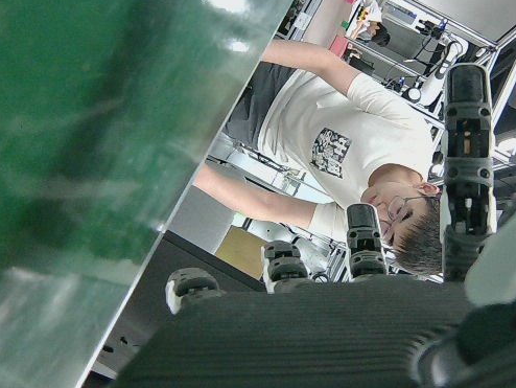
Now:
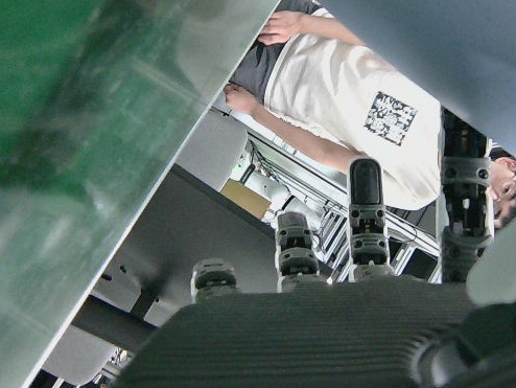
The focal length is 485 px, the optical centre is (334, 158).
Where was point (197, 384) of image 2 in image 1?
on the gripper
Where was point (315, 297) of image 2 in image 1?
on the gripper
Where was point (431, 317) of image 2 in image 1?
on the gripper
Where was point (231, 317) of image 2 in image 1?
on the gripper
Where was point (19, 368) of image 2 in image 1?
out of view
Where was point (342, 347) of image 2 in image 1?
on the gripper
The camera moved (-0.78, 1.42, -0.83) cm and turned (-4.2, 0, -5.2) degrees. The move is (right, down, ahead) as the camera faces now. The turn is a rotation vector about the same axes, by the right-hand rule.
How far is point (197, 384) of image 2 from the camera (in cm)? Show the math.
Match in image 1: it moves with the camera, so can't triangulate
Estimated depth ≈ 8.1 cm
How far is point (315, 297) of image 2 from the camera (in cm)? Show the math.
Match in image 1: it moves with the camera, so can't triangulate
Estimated depth ≈ 10.3 cm
